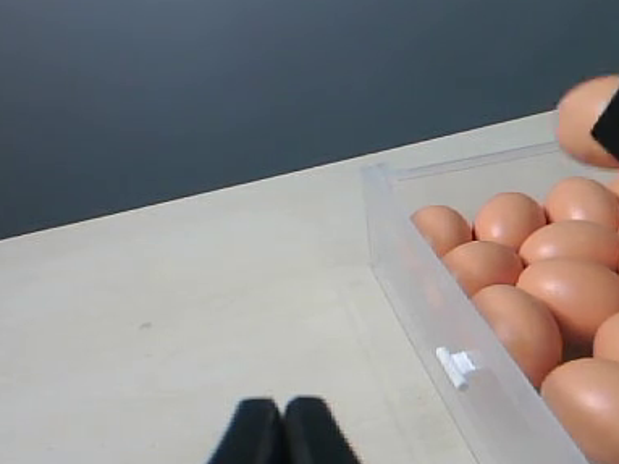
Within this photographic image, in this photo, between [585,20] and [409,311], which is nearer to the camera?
[409,311]

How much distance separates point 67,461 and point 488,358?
206 mm

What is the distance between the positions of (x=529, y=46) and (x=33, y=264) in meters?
0.762

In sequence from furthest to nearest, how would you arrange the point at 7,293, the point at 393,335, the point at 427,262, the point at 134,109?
the point at 134,109, the point at 7,293, the point at 393,335, the point at 427,262

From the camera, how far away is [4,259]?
1.895ft

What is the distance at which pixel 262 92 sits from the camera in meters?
1.032

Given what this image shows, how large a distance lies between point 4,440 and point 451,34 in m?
0.818

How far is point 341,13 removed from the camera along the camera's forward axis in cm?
100.4

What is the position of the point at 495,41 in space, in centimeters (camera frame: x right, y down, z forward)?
(24.3, -25.0, 106.6)

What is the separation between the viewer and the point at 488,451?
0.337 metres

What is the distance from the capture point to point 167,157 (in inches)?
41.31

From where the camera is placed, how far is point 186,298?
49.5 cm

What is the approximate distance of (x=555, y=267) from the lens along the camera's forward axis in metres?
0.383

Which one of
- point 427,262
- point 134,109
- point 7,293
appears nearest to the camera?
point 427,262

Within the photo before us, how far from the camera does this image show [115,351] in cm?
45.3

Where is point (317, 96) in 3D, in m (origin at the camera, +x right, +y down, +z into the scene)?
(0.010, -0.178, 1.046)

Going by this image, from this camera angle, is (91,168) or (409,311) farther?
(91,168)

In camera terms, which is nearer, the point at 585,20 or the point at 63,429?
the point at 63,429

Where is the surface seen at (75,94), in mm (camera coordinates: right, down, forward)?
(-295, -173, 995)

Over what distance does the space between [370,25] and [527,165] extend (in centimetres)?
56.2

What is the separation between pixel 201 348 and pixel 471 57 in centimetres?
74.6

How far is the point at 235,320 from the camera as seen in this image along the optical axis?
464mm
